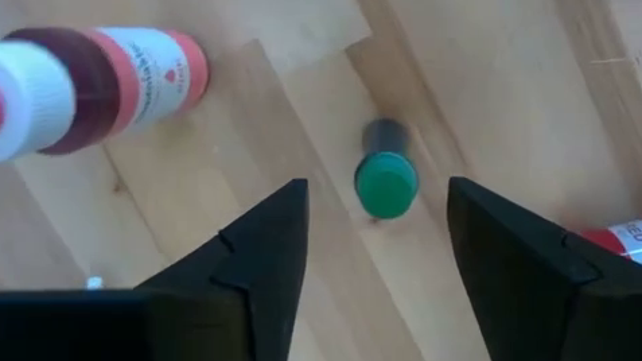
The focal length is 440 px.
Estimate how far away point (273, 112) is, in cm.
18.9
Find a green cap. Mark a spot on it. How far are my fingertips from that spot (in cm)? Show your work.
Where the fingertips would meet: at (387, 204), depth ≈ 10.9 cm
Green cap: at (385, 175), depth ≈ 12.9 cm
Forward = object depth − fingertip depth = 12.9 − 10.9 = 2.0 cm
Right of the fingertips ≈ 0.1 cm
Down from the fingertips ≈ -0.5 cm
Total distance = √(forward² + right² + down²) = √(2.0² + 0.1² + (-0.5)²) = 2.1 cm
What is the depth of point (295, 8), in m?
0.180
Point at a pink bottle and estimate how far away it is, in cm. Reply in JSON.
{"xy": [47, 89], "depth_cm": 10.1}
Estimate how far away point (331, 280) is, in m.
0.203
